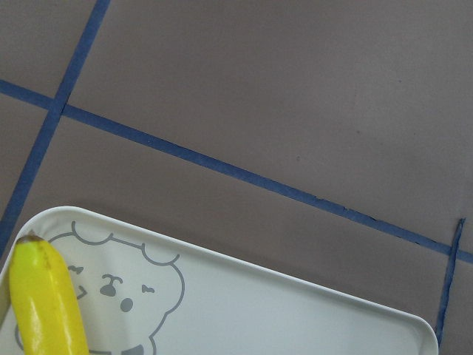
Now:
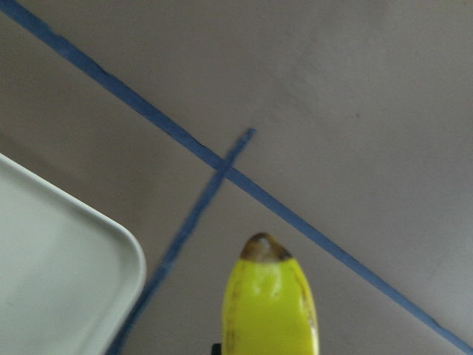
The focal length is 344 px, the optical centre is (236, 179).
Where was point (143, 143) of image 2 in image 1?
[405, 255]
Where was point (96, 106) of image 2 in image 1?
[375, 241]
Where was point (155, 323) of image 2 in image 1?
out of view
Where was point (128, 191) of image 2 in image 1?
[406, 290]
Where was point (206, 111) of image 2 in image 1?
[433, 218]
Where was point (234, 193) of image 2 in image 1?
[464, 267]
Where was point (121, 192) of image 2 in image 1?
[403, 292]
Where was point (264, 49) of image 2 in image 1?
[452, 162]
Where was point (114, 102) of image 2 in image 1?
[384, 235]
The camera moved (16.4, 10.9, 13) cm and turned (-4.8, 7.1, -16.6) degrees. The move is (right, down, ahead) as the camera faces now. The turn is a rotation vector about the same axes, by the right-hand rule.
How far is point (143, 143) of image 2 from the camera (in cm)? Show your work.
Same point in image 1: (405, 255)
Lens distortion: small
Without the rotation = (405, 255) rotated by (4.8, -7.1, 16.6) degrees = (330, 259)
Disparity in x = 330 - 143 = 187 px
Pixels from centre = 330 - 236 = 94 px
Depth = (focal length * move right - pixels from centre * move ahead) / disparity = (344 * 16.4 - 94 * 13) / 187 = (5641.6 - 1222) / 187 = 4419.6 / 187 = 23.6 cm
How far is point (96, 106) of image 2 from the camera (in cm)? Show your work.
Same point in image 1: (375, 241)
Lens distortion: small
Without the rotation = (375, 241) rotated by (4.8, -7.1, 16.6) degrees = (308, 239)
Disparity in x = 308 - 96 = 212 px
Pixels from centre = 308 - 236 = 72 px
Depth = (focal length * move right - pixels from centre * move ahead) / disparity = (344 * 16.4 - 72 * 13) / 212 = (5641.6 - 936) / 212 = 4705.6 / 212 = 22.2 cm
